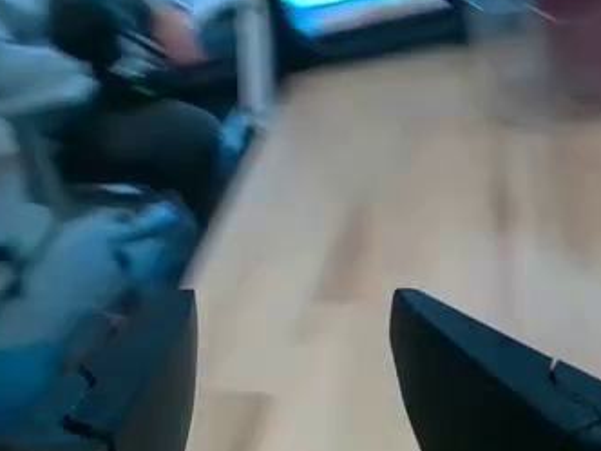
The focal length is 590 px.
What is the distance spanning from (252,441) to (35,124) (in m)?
1.250

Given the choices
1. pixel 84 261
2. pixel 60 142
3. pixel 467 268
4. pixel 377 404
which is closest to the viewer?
pixel 377 404

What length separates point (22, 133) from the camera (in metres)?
1.362

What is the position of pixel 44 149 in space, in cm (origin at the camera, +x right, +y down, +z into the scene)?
(-63.2, -18.7, 138.9)

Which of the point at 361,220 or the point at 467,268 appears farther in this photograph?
the point at 361,220

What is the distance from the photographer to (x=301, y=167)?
1.707ft

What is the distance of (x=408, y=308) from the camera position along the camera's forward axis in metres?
0.100

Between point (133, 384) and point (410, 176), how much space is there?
1.350 feet

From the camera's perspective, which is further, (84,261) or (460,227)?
(84,261)

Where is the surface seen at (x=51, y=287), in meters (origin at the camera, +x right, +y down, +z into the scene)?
(-0.867, 0.215, 1.973)

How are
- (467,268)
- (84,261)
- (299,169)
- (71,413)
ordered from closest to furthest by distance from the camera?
(71,413)
(467,268)
(299,169)
(84,261)

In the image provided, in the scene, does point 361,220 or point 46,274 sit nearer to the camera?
point 361,220

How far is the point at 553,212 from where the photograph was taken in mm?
388

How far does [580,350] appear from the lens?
30.8 centimetres

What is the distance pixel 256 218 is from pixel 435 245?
152mm

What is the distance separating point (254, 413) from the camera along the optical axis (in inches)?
13.11

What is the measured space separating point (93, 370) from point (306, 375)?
283 millimetres

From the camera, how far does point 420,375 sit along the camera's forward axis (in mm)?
95

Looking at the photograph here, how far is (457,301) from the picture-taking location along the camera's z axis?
355 mm

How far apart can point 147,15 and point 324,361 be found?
1.216 meters

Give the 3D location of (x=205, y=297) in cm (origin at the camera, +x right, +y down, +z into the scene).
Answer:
(-7.0, 5.2, 42.3)

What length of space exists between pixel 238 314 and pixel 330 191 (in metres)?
0.137

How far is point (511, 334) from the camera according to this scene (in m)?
0.327
